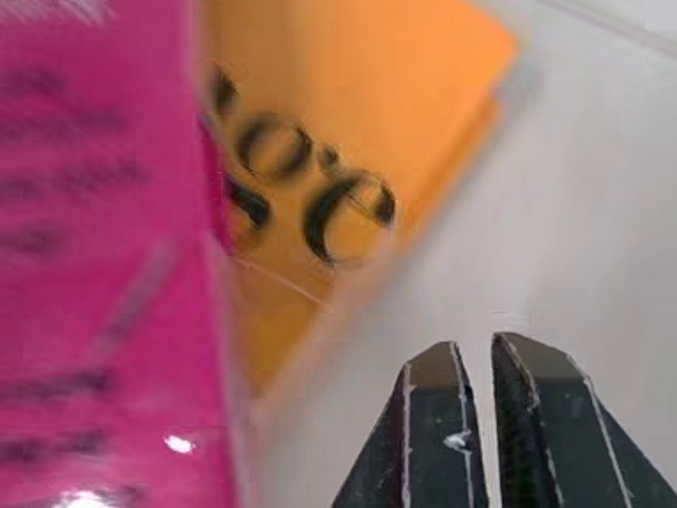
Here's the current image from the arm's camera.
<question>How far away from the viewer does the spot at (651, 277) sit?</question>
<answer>143 millimeters</answer>
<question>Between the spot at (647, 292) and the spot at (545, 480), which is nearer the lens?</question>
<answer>the spot at (545, 480)</answer>
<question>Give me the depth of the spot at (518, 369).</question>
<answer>78 millimeters</answer>
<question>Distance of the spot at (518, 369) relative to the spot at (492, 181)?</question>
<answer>76 millimeters</answer>
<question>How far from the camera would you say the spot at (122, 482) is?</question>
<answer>95 millimeters</answer>
